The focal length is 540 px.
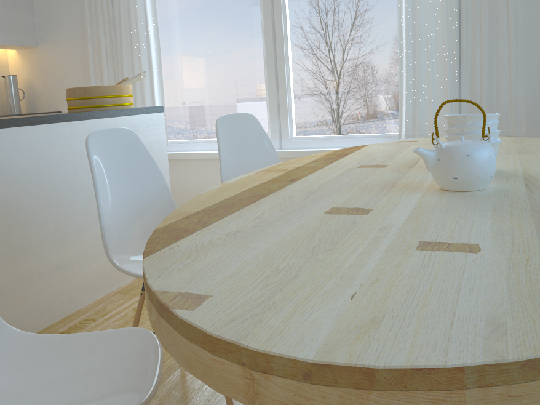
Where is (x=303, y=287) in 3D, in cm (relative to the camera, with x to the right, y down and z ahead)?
(4, 11, 72)

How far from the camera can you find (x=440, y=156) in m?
1.25

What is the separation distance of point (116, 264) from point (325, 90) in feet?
8.97

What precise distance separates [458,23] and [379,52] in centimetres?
59

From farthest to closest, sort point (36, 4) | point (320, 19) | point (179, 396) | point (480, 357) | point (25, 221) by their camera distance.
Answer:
point (36, 4) → point (320, 19) → point (25, 221) → point (179, 396) → point (480, 357)

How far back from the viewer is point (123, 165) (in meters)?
1.84

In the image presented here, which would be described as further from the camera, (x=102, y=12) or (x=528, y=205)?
(x=102, y=12)

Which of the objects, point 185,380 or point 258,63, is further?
point 258,63

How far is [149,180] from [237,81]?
2518 mm

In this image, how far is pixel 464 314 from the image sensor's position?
608mm

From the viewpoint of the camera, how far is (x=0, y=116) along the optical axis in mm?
4312

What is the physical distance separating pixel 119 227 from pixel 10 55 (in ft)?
13.4

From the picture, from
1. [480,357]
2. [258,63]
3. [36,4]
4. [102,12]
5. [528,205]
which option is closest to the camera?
[480,357]

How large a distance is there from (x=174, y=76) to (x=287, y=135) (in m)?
1.12

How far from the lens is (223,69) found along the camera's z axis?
14.1 feet

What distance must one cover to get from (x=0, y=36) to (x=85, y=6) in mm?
764

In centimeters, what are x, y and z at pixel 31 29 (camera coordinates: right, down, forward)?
(-217, -157, 480)

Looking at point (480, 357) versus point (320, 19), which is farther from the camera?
point (320, 19)

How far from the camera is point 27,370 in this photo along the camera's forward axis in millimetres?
1129

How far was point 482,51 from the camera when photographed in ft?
11.1

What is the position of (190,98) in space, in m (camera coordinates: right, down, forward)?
(-0.66, -0.87, 4.47)

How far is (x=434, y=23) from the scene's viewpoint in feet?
11.4

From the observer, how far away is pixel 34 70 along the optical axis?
4.94 meters
